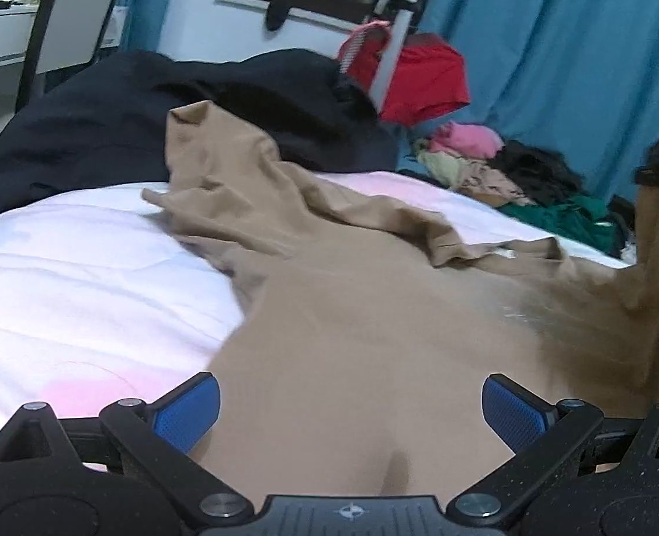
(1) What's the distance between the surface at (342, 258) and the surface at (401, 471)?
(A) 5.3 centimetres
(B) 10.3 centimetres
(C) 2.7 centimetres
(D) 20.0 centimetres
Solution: D
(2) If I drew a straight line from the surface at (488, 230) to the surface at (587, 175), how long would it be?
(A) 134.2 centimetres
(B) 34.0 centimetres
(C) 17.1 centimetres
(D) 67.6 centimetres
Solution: A
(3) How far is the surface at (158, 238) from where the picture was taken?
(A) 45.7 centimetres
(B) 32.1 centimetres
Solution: B
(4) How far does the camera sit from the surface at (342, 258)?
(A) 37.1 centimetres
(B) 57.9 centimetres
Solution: A
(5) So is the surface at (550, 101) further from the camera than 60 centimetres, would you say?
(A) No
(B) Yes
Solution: B
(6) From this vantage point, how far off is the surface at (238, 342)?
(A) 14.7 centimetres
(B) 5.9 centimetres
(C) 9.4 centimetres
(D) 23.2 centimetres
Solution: D
